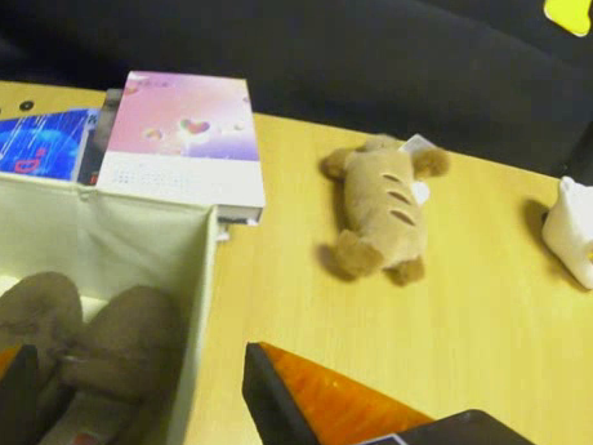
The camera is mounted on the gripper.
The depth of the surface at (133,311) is 29 centimetres.
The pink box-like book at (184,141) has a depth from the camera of 41 centimetres.
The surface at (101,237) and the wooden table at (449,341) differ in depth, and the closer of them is the surface at (101,237).
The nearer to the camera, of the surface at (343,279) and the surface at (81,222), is the surface at (81,222).
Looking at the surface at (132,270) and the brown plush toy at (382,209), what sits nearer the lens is the surface at (132,270).
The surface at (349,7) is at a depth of 57 centimetres.
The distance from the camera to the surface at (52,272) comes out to 30 centimetres.
